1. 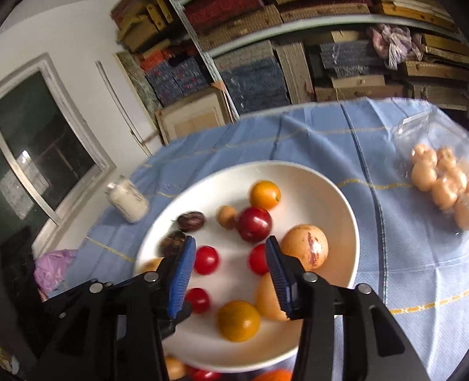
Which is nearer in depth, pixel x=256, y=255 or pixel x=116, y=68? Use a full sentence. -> Pixel x=256, y=255 and pixel x=116, y=68 differ in depth, and the closer of them is pixel x=256, y=255.
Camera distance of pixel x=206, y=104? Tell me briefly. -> Looking through the camera, pixel x=206, y=104 is about 118.5 cm away.
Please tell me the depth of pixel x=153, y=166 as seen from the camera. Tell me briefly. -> Pixel x=153, y=166 appears at a camera distance of 54.9 cm.
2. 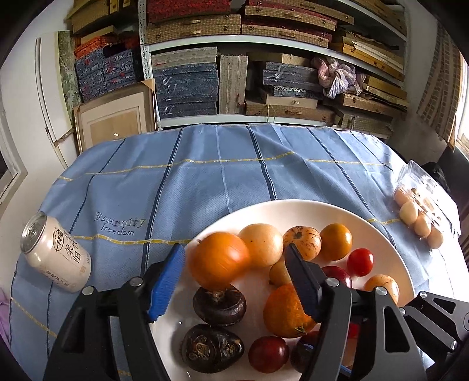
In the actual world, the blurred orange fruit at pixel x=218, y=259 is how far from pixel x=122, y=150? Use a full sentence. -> The distance from the blurred orange fruit at pixel x=218, y=259 to pixel x=122, y=150 is 37.7 cm.
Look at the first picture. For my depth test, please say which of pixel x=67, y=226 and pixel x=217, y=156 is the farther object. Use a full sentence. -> Comparing how far pixel x=67, y=226 and pixel x=217, y=156 are from the camera, the farther is pixel x=67, y=226.
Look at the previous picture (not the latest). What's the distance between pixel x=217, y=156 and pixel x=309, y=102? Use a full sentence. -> The actual distance between pixel x=217, y=156 and pixel x=309, y=102 is close to 95.2 cm.
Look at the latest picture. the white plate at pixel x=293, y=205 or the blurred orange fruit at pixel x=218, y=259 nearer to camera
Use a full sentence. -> Of the white plate at pixel x=293, y=205 and the blurred orange fruit at pixel x=218, y=259, the lower depth value goes to the blurred orange fruit.
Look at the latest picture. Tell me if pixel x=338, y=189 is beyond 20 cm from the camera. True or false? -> True
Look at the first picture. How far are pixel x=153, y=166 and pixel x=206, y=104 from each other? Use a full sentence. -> A string stretched from pixel x=153, y=166 to pixel x=206, y=104 would measure 81.8 cm.
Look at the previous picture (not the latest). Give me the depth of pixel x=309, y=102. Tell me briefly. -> Measured from the camera, pixel x=309, y=102 is 105.1 cm away.
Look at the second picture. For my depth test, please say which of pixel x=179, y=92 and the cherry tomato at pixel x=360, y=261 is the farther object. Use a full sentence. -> Of pixel x=179, y=92 and the cherry tomato at pixel x=360, y=261, the more remote from the camera is pixel x=179, y=92.
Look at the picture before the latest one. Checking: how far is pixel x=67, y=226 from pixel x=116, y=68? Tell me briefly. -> Straight-line distance, pixel x=67, y=226 to pixel x=116, y=68: 123.4 cm.
